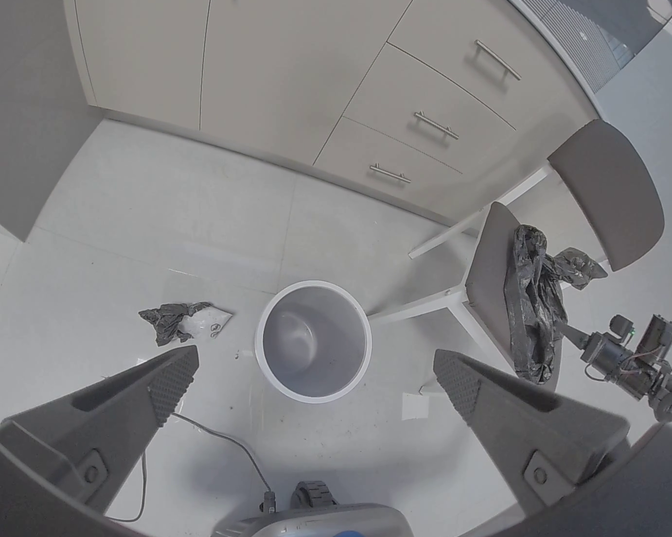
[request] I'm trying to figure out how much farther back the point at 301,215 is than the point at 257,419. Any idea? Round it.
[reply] My estimate is 23 centimetres.
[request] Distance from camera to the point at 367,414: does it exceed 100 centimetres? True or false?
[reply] False
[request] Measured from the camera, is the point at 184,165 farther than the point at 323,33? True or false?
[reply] True
